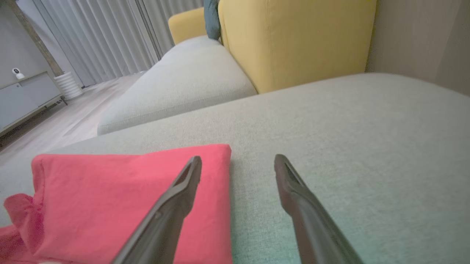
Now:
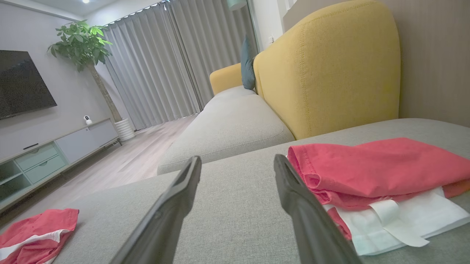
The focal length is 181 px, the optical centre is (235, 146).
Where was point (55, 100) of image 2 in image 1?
out of view
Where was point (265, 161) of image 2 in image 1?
[217, 118]
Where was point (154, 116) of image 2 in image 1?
[104, 69]
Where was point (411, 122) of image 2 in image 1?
[379, 76]
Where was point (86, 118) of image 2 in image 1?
[16, 72]
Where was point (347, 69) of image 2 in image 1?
[319, 9]
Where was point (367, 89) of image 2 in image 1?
[337, 37]
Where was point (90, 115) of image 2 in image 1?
[20, 67]
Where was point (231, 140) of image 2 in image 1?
[185, 95]
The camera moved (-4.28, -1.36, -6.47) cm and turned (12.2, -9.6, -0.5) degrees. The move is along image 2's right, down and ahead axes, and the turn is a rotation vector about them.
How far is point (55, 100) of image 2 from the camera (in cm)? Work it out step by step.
In image 1: out of view, so can't triangulate
Depth by eye ≈ 233.3 cm
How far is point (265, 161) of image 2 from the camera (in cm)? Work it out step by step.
In image 1: (217, 118)
Lens distortion: small
With the camera's turn undone = (217, 118) rotated by (-12.2, 9.6, 0.5) degrees = (248, 157)
Shift in x = 248 − 265 = -17 px
Pixels from centre = 248 − 235 = 13 px
Depth = (focal length × move right − pixels from centre × move ahead) ÷ shift = (181 × (-4.28) − 13 × (-6.47)) ÷ (-17) = (-774.68 − (-84.11)) ÷ (-17) = -690.57 ÷ (-17) = 40.6 cm
